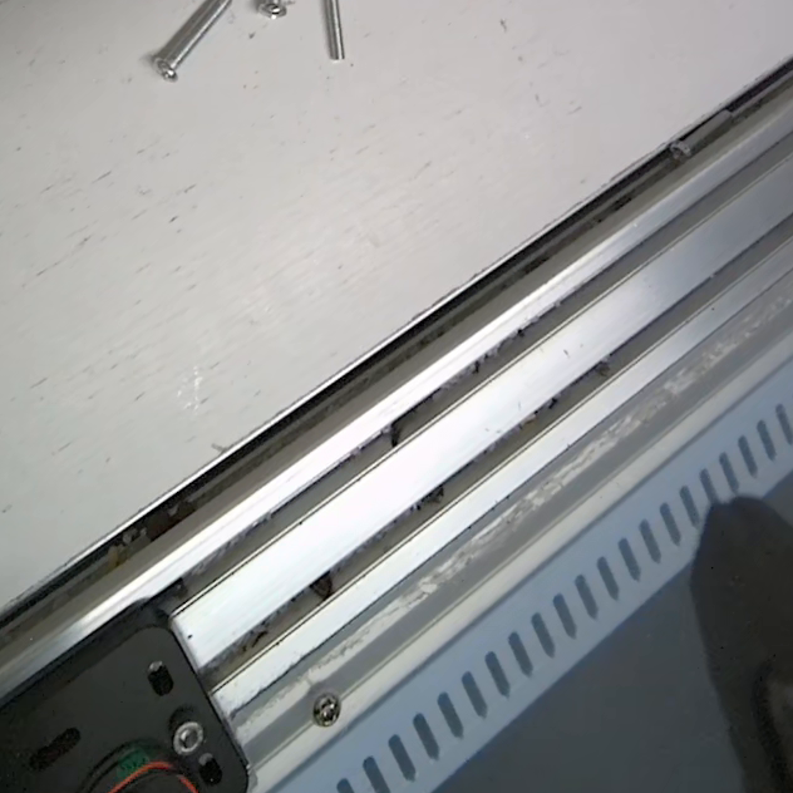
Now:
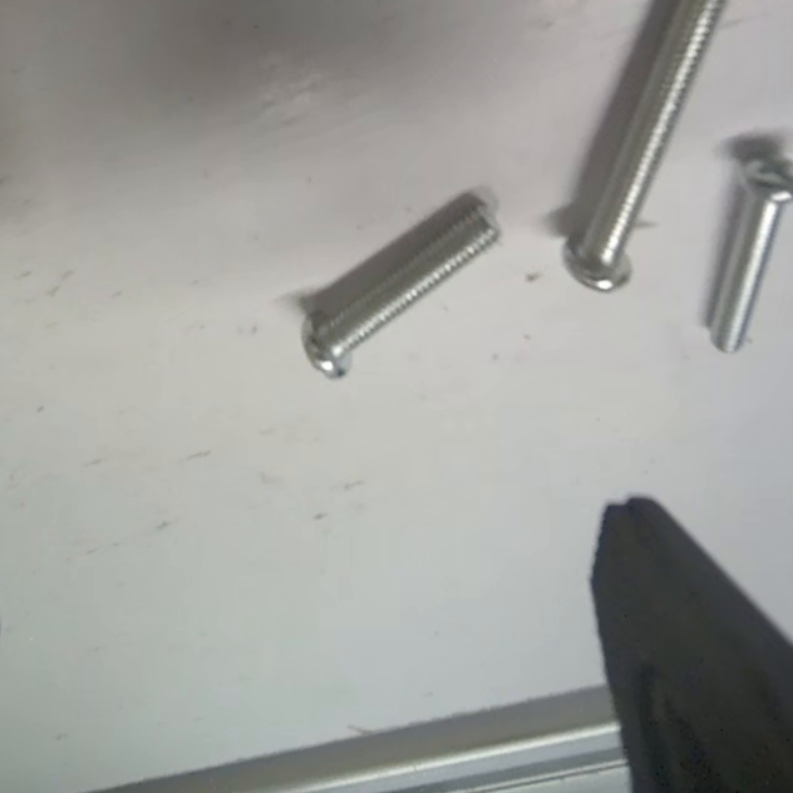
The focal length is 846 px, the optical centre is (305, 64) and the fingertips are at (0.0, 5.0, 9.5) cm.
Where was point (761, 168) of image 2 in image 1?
out of view
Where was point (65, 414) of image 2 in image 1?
[31, 150]
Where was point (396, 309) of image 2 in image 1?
[194, 51]
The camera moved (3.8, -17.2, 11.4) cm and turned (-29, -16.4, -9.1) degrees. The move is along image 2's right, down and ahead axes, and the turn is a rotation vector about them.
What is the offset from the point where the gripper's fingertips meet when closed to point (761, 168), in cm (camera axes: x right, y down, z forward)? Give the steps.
Match in image 1: out of view, so can't triangulate
Depth: about 11.4 cm
Right of the camera = (x - centre x) * depth / focal length = (761 - 305) * 11.4 / 846 = 6.1 cm
Down from the camera = (y - centre y) * depth / focal length = (168 - 64) * 11.4 / 846 = 1.4 cm
Offset = (right, down, depth) - fingertips = (6.1, 1.4, 11.4) - (0.0, 5.0, 9.5) = (6.1, -3.6, 1.9) cm
If I closed now, would that point be between the fingertips? no
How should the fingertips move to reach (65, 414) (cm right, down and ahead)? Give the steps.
Match in image 1: (31, 150)
Lens distortion: small
Without the rotation = (31, 150) rotated by (29, 16.4, 9.1) degrees = (299, -321)
Disparity in y = -321 - 414 = -735 px
Pixels from centre = -321 - 64 = -385 px
Depth = (focal length * move down - pixels from centre * move ahead) / disparity = (846 * (-17.2) - (-385) * 11.4) / (-735) = (-14551.2 - (-4389)) / (-735) = -10162.2 / (-735) = 13.8 cm
Right of the camera: about -3.9 cm
Down from the camera: about 5.4 cm
Offset = (right, down, depth) - fingertips = (-3.9, 5.4, 13.8) - (0.0, 5.0, 9.5) = (-3.9, 0.4, 4.3) cm
If I closed now, would that point be between the fingertips? no
